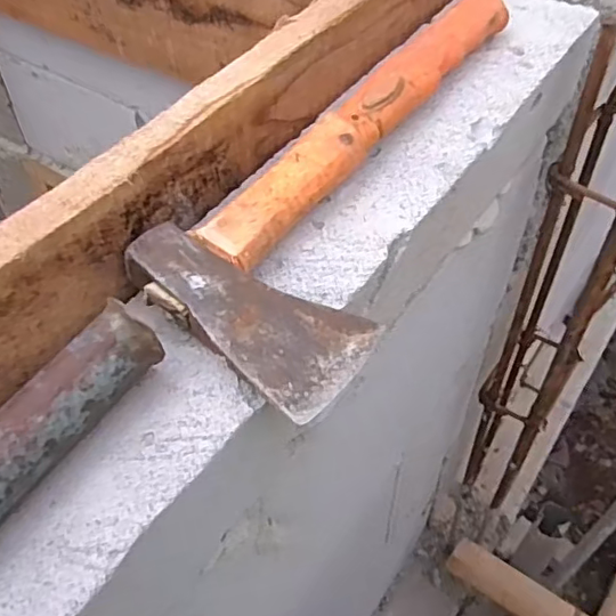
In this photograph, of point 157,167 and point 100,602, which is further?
point 157,167

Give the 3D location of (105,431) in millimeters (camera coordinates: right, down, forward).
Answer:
(-66, 40, 206)

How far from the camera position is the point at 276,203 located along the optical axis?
0.251 metres

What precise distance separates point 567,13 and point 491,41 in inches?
2.37

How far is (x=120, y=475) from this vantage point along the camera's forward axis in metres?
0.197

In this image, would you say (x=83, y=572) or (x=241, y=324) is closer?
(x=83, y=572)

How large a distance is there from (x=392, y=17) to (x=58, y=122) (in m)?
0.598

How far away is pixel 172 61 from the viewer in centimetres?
57.8

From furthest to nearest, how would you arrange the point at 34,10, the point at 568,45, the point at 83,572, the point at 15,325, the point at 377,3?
the point at 34,10
the point at 568,45
the point at 377,3
the point at 15,325
the point at 83,572

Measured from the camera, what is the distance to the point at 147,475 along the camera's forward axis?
19.7 cm

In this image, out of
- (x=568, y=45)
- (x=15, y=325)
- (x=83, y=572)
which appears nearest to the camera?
(x=83, y=572)

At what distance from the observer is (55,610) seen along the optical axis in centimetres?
17.3

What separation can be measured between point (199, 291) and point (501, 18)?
0.234 m

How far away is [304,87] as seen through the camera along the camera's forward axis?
0.299 meters

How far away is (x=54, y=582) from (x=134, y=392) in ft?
0.207

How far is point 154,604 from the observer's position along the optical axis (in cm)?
21.9

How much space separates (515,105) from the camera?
1.061 feet

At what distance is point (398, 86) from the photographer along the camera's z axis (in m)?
0.295

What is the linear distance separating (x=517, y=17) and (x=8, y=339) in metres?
0.322

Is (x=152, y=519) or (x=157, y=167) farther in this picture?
(x=157, y=167)

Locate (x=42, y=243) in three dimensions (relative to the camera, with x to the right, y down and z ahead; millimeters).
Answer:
(-87, -21, 208)

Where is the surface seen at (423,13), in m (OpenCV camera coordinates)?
(0.065, -0.166, 0.366)

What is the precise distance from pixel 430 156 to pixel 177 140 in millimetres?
120
